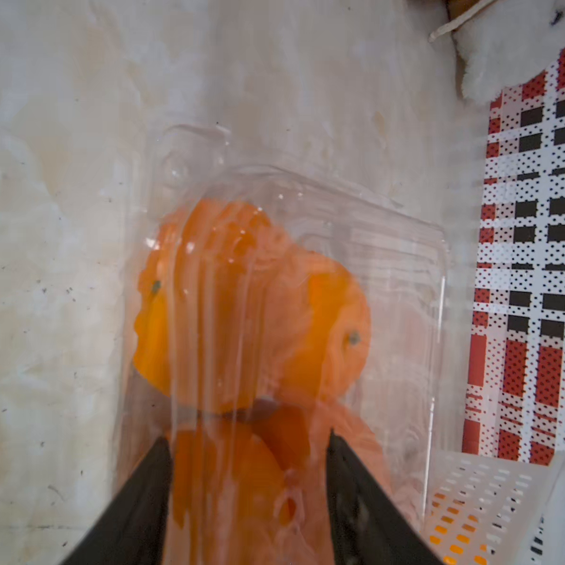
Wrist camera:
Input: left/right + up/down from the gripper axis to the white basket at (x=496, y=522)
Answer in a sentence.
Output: The in-plane displacement from the gripper axis to the white basket at (x=496, y=522) amounts to 0.169 metres to the right and 0.142 metres down.
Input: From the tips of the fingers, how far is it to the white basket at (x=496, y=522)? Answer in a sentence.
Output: The white basket at (x=496, y=522) lies roughly 0.229 metres from the fingertips.
